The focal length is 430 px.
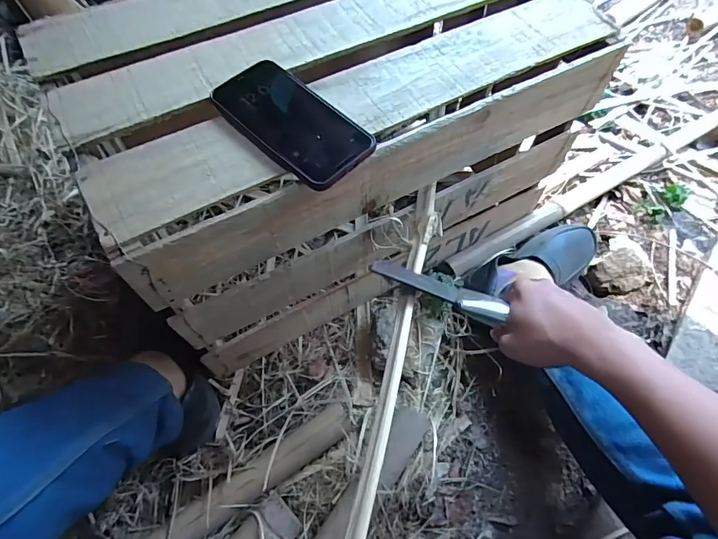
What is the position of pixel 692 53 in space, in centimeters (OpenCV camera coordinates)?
(79.8, -51.7, 103.0)

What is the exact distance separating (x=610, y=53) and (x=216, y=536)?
0.74 metres

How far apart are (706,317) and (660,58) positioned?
2.283 ft

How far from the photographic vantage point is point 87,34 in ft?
1.54

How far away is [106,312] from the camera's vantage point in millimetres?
686

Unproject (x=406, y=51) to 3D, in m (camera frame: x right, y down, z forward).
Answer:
(0.052, -0.239, 0.471)

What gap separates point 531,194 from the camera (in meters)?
0.71

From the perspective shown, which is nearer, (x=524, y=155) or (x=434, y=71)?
(x=434, y=71)

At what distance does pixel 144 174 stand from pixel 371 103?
223mm

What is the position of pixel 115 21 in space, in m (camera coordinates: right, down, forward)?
(-0.275, -0.279, 0.485)

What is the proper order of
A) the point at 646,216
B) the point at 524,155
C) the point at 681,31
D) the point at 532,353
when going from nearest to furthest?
the point at 532,353
the point at 524,155
the point at 646,216
the point at 681,31

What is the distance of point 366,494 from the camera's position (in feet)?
1.10

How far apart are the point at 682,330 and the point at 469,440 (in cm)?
38.1

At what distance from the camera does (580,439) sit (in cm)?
48.3

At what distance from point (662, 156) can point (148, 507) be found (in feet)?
3.45

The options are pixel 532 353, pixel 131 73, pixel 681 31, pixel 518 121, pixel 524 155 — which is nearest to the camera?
pixel 532 353

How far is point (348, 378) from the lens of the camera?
631mm

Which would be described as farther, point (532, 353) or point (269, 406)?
point (269, 406)

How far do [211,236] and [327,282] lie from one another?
0.21 metres

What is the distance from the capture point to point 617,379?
33.9cm

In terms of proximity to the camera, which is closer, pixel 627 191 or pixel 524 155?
pixel 524 155

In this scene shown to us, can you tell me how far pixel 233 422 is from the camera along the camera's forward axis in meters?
0.59

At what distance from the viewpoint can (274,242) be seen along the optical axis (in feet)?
1.44
